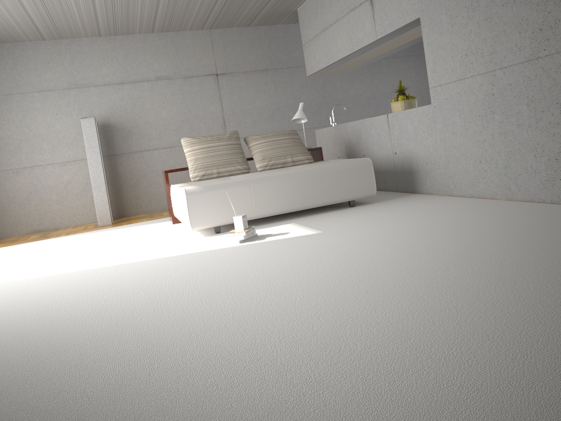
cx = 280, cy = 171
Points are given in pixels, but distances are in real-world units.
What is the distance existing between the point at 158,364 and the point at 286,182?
11.0 ft

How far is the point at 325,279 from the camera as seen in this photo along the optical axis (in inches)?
108

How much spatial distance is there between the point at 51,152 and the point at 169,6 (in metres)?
3.16

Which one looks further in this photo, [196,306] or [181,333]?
[196,306]

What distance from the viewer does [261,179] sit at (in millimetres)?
5097

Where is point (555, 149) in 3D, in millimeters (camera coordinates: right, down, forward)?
(2200, -174, 3877)

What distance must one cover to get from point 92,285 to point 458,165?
367 cm

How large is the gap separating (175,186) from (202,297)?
320cm

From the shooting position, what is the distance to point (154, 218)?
7.41m

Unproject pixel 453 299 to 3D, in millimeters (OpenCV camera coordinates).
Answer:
(765, 564, 2136)

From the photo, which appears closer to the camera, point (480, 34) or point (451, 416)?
point (451, 416)

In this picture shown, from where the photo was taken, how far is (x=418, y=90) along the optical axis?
10.3 metres

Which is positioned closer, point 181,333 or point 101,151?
point 181,333

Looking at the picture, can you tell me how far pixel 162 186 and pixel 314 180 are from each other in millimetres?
4211

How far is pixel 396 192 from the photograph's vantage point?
6271mm

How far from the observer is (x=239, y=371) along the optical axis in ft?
5.70

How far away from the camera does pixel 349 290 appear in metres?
2.49

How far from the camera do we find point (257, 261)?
3.45m

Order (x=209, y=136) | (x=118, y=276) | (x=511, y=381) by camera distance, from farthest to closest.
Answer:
(x=209, y=136) → (x=118, y=276) → (x=511, y=381)

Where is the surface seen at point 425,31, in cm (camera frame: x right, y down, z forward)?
(156, -151, 521)

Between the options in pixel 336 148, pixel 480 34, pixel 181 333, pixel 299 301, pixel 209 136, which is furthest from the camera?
pixel 336 148

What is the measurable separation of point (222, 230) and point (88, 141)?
338 centimetres

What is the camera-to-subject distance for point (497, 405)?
1301 mm
